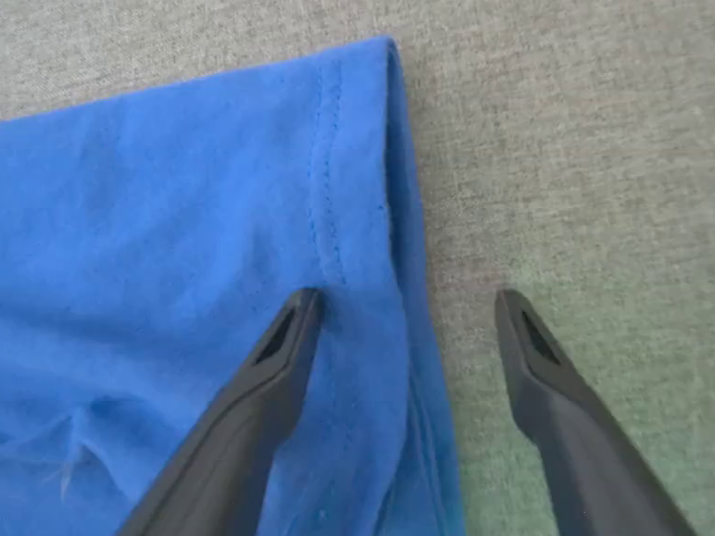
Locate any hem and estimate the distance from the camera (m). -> (356, 171), 0.100 m
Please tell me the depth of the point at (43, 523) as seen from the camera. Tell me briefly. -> It's 0.122 m away.
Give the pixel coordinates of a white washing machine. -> I can't tell, because I don't see any white washing machine.
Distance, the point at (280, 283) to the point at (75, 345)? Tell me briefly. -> Around 0.054 m, point to point.
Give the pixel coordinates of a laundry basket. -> I can't see the laundry basket here.
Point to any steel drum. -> I can't find the steel drum in this picture.
